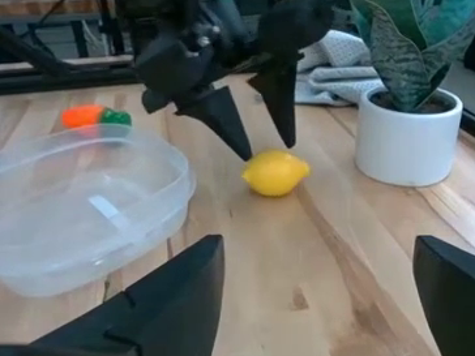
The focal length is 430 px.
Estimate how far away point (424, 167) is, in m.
0.403
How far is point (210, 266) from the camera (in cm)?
9.0
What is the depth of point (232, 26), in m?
0.327
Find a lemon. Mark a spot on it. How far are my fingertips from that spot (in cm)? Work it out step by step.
Where the fingertips would meet: at (331, 252), depth ≈ 10.9 cm
Lemon: at (275, 172), depth ≈ 37.6 cm
Forward = object depth − fingertip depth = 37.6 − 10.9 = 26.7 cm
Right of the fingertips ≈ -2.3 cm
Down from the fingertips ≈ -2.5 cm
Straight-line distance = √(forward² + right² + down²) = √(26.7² + (-2.3)² + (-2.5)²) = 26.9 cm
